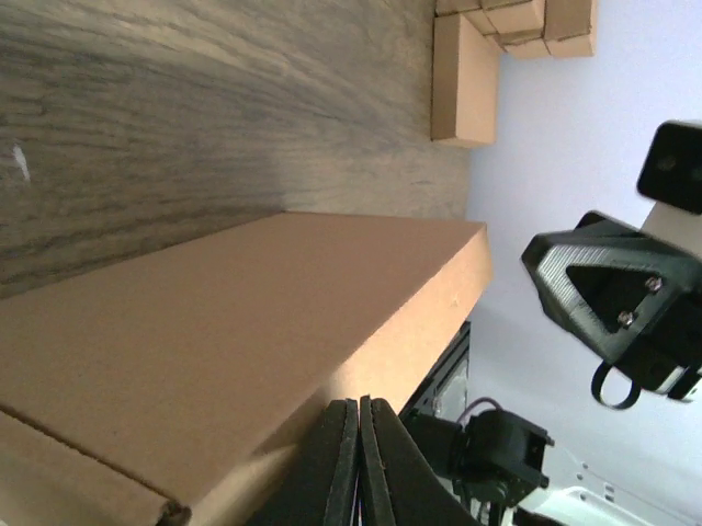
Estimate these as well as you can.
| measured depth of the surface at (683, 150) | 21.7 cm. |
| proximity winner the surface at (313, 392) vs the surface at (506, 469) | The surface at (313, 392). |
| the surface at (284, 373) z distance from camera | 9.4 cm. |
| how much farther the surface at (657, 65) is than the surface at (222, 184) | 34.2 cm. |
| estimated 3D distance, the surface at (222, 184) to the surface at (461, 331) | 56.7 cm. |
